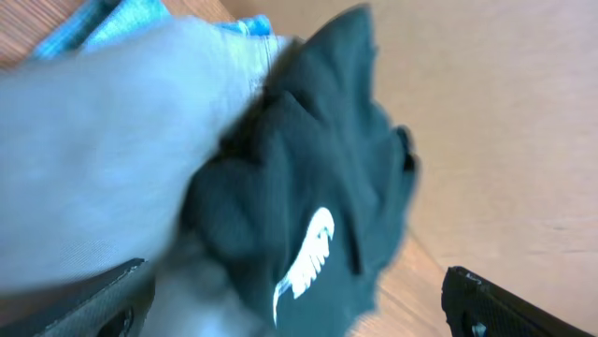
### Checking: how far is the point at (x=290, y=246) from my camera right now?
approx. 123mm

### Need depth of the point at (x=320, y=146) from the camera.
approx. 132mm

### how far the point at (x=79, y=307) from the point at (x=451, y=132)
approx. 441mm

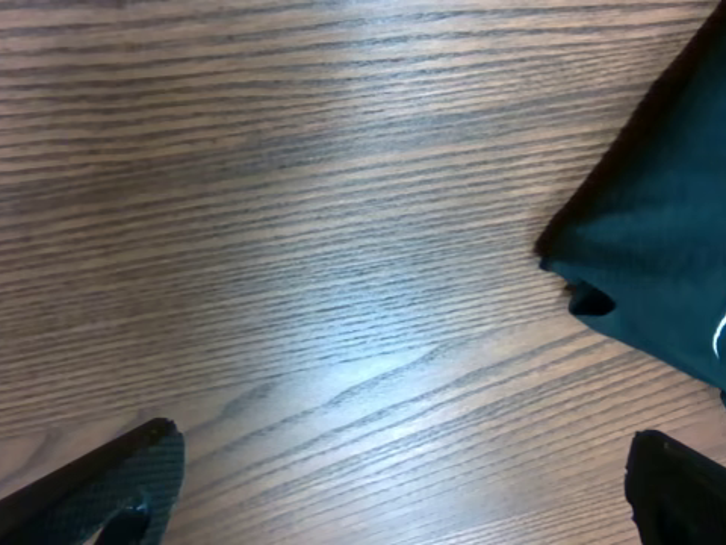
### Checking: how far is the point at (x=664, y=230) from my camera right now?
approx. 167mm

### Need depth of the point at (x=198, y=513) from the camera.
approx. 225mm

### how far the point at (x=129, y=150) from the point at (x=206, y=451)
approx. 124mm

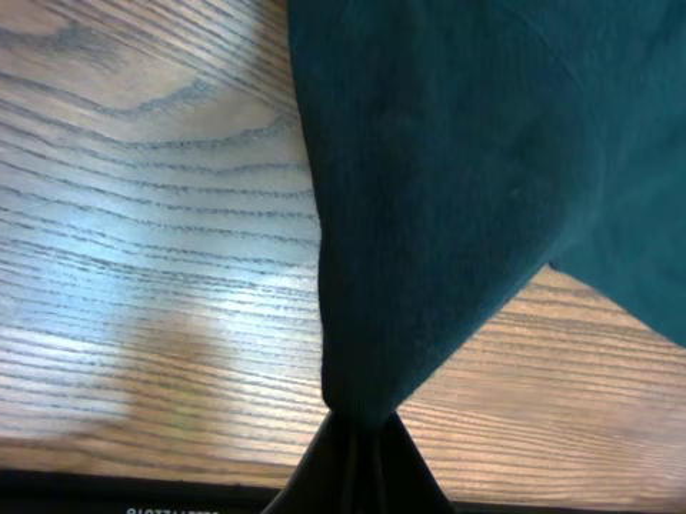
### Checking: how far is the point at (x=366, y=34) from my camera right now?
approx. 162mm

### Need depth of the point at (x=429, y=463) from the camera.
approx. 307mm

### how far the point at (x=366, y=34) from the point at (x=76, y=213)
approx. 124mm

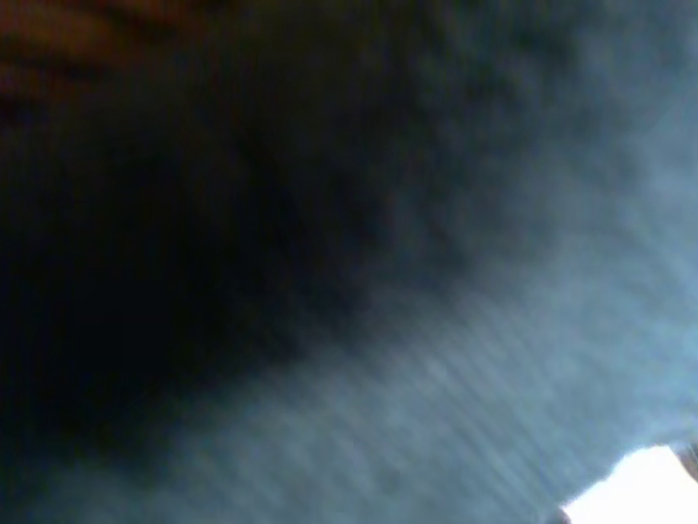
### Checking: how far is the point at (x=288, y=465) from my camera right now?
approx. 48mm

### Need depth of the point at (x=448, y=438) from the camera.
approx. 53mm

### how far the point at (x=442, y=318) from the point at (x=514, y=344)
approx. 10mm

